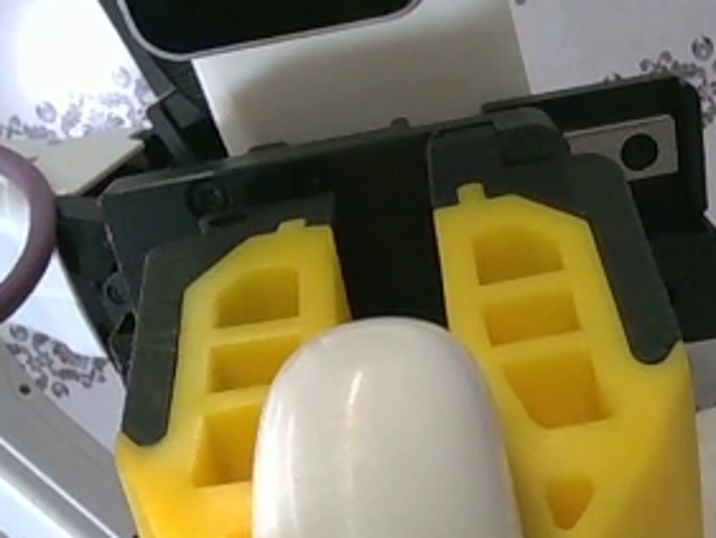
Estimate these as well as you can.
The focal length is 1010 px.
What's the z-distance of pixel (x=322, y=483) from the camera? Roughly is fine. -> Approximately 7 centimeters.
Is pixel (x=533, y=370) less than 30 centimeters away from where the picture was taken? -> yes
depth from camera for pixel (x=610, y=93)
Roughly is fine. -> Somewhere near 16 centimeters.
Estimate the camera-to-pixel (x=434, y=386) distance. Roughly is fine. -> Looks like 8 centimeters.
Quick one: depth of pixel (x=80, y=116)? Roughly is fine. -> Looks like 71 centimeters.
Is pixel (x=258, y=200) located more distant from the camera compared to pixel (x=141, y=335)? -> yes
